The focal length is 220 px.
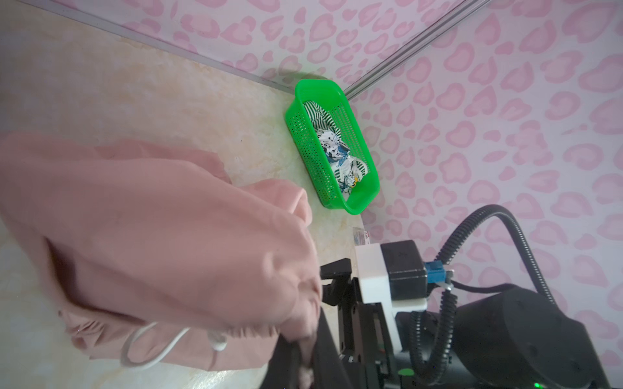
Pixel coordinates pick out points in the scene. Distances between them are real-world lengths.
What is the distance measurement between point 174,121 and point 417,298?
459 millimetres

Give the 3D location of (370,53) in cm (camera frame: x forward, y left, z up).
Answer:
(67.1, -20.4, 40.5)

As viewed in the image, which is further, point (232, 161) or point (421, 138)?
point (421, 138)

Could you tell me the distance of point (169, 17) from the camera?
1.369 ft

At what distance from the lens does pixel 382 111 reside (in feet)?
2.537

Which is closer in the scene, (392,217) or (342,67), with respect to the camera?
(342,67)

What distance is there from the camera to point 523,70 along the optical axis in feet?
1.756

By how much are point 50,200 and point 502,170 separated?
0.826m

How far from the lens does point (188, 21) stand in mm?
434

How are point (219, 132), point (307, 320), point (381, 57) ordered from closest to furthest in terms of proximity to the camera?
point (307, 320), point (219, 132), point (381, 57)

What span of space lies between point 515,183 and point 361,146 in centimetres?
41.3

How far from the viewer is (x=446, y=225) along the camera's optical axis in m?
0.678

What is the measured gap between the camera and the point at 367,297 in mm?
163

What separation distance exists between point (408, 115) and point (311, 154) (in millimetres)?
375

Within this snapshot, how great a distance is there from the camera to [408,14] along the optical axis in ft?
1.867

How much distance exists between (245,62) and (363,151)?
1.428 feet

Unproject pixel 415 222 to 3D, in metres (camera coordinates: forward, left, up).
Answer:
(0.739, -0.376, -0.092)

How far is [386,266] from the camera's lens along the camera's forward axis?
15.1cm

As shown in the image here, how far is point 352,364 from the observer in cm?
16.8

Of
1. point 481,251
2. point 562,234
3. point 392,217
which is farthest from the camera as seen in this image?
point 392,217

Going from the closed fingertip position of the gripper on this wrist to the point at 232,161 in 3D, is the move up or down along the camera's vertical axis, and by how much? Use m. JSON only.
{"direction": "up", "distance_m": 0.118}

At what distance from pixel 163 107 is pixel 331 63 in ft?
1.594

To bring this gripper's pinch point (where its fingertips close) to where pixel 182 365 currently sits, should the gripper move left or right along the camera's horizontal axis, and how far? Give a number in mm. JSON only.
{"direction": "left", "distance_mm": 174}

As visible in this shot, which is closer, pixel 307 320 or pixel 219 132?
pixel 307 320

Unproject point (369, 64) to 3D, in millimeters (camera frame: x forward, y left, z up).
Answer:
(715, -214, 399)

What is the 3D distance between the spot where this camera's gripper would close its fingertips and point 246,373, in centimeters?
39.3

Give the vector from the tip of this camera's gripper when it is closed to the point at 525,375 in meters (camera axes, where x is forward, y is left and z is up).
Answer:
(0.047, -0.144, -0.059)
